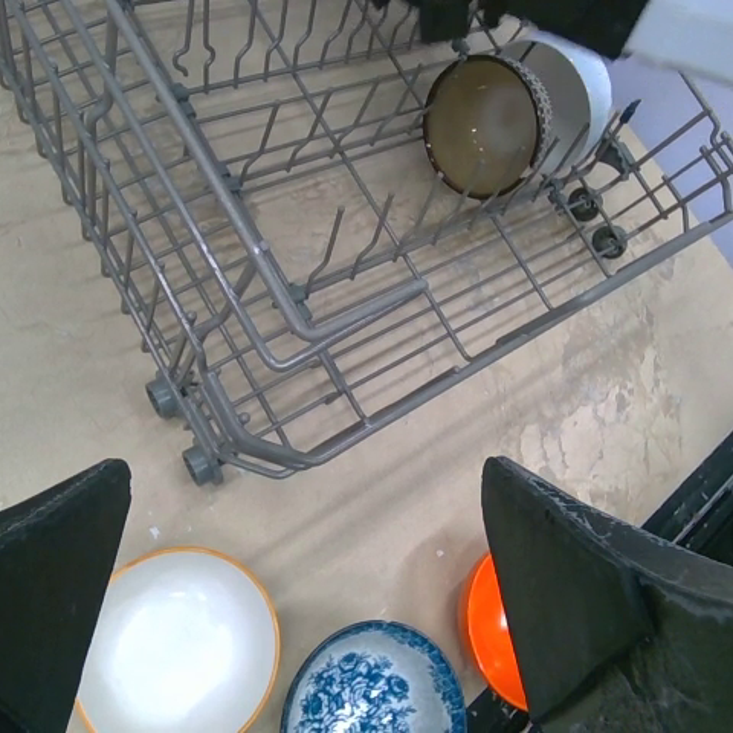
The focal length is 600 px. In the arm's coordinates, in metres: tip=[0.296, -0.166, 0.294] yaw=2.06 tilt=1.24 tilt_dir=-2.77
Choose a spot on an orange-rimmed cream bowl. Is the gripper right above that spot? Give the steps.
Orange-rimmed cream bowl: at (170, 643)
Where the gripper would land: (195, 554)
Gap right in the picture ~ -0.007 m
Gap up in the picture ~ -0.049 m
Picture right, in the arm's axes = (cos(yaw), sin(yaw)) = (cos(2.06), sin(2.06)) = (-0.470, 0.883)
Picture up, in the arm's axes = (-sin(yaw), cos(yaw)) = (-0.883, -0.470)
Move = gap right * picture right + gap up * picture up = -0.007 * (-0.470, 0.883) + (-0.049) * (-0.883, -0.470) = (0.047, 0.017) m
Target = tip + move = (0.296, -0.166) + (0.047, 0.017) = (0.343, -0.149) m
Length of the move = sqrt(0.047**2 + 0.017**2) = 0.050 m
Lined up (within 0.02 m)? 0.050 >= 0.02, so no
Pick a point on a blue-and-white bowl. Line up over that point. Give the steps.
Blue-and-white bowl: at (376, 684)
Where the gripper would land: (195, 554)
Gap right in the picture ~ 0.130 m
Gap up in the picture ~ -0.078 m
Picture right, in the arm's axes = (cos(yaw), sin(yaw)) = (cos(2.06), sin(2.06)) = (-0.470, 0.883)
Picture up, in the arm's axes = (-sin(yaw), cos(yaw)) = (-0.883, -0.470)
Move = gap right * picture right + gap up * picture up = 0.130 * (-0.470, 0.883) + (-0.078) * (-0.883, -0.470) = (0.008, 0.151) m
Target = tip + move = (0.296, -0.166) + (0.008, 0.151) = (0.304, -0.015) m
Length of the move = sqrt(0.008**2 + 0.151**2) = 0.151 m
Lined up before moving (within 0.02 m)? 0.151 >= 0.02, so no
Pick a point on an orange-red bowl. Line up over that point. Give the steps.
Orange-red bowl: at (483, 631)
Where the gripper would land: (195, 554)
Gap right in the picture ~ 0.208 m
Gap up in the picture ~ -0.046 m
Picture right, in the arm's axes = (cos(yaw), sin(yaw)) = (cos(2.06), sin(2.06)) = (-0.470, 0.883)
Picture up, in the arm's axes = (-sin(yaw), cos(yaw)) = (-0.883, -0.470)
Move = gap right * picture right + gap up * picture up = 0.208 * (-0.470, 0.883) + (-0.046) * (-0.883, -0.470) = (-0.057, 0.205) m
Target = tip + move = (0.296, -0.166) + (-0.057, 0.205) = (0.239, 0.039) m
Length of the move = sqrt((-0.057)**2 + 0.205**2) = 0.213 m
Lined up before moving (within 0.02 m)? 0.213 >= 0.02, so no
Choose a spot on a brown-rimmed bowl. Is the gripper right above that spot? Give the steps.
Brown-rimmed bowl: at (489, 124)
Where the gripper would land: (195, 554)
Gap right in the picture ~ 0.205 m
Gap up in the picture ~ 0.342 m
Picture right, in the arm's axes = (cos(yaw), sin(yaw)) = (cos(2.06), sin(2.06)) = (-0.470, 0.883)
Picture up, in the arm's axes = (-sin(yaw), cos(yaw)) = (-0.883, -0.470)
Move = gap right * picture right + gap up * picture up = 0.205 * (-0.470, 0.883) + 0.342 * (-0.883, -0.470) = (-0.398, 0.020) m
Target = tip + move = (0.296, -0.166) + (-0.398, 0.020) = (-0.102, -0.146) m
Length of the move = sqrt((-0.398)**2 + 0.020**2) = 0.399 m
Lined up (within 0.02 m)? 0.399 >= 0.02, so no
